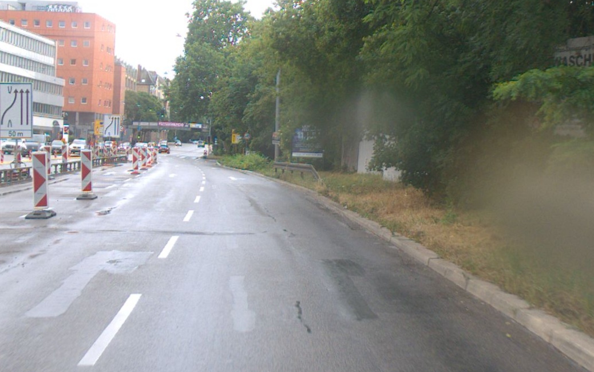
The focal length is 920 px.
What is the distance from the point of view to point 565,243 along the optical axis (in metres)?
11.6

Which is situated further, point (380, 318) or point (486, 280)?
point (486, 280)

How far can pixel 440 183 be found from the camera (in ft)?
66.0

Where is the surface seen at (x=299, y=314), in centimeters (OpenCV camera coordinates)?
(2, 111, 845)

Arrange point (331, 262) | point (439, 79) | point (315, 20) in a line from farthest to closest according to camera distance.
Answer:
point (315, 20) > point (439, 79) > point (331, 262)

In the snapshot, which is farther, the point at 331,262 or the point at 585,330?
the point at 331,262

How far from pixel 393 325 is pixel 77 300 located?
3.06m

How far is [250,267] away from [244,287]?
5.33ft

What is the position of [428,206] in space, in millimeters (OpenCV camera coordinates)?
(2799, 405, 19669)

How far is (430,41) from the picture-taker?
18757mm

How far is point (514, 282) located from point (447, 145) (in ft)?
33.0

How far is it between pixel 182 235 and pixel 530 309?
8.14 metres

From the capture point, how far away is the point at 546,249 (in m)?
10.9

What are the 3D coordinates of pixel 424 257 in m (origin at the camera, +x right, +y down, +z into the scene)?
(1.77, 0.93, 12.91)

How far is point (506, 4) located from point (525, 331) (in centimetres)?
942

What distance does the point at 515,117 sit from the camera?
56.5ft

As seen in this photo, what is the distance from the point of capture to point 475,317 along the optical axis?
866 cm

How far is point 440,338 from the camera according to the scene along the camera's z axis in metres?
7.56

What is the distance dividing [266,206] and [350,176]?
11.3m

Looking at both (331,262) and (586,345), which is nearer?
(586,345)

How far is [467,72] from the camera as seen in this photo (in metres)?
17.6

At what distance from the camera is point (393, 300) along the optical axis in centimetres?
925

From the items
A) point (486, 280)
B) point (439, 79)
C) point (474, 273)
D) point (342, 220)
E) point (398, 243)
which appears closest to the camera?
point (486, 280)
